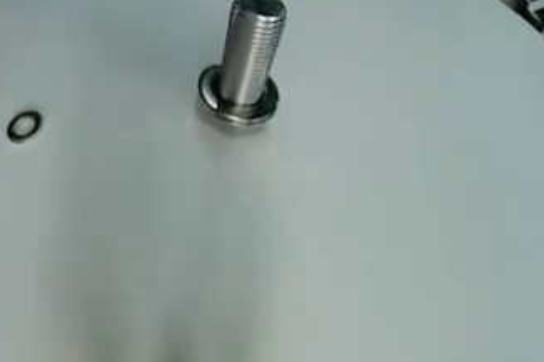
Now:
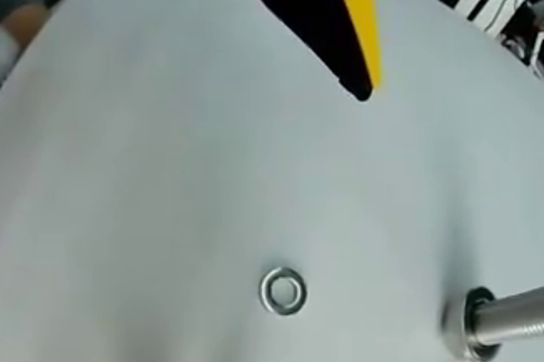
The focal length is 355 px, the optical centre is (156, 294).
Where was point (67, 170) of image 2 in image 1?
out of view
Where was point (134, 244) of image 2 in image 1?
out of view
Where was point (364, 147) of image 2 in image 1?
[108, 16]
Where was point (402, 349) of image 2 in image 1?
[146, 133]
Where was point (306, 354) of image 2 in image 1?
[44, 158]
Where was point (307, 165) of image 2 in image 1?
[53, 45]
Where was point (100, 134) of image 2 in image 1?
out of view
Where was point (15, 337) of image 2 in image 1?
out of view
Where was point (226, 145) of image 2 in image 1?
out of view
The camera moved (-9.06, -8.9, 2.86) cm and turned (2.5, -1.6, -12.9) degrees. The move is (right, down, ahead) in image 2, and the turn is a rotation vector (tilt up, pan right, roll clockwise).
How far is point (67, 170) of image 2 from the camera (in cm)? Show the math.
Match in image 1: out of view, so can't triangulate
Depth ≈ 14.6 cm
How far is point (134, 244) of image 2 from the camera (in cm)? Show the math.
Match in image 1: out of view, so can't triangulate
Depth ≈ 13.8 cm
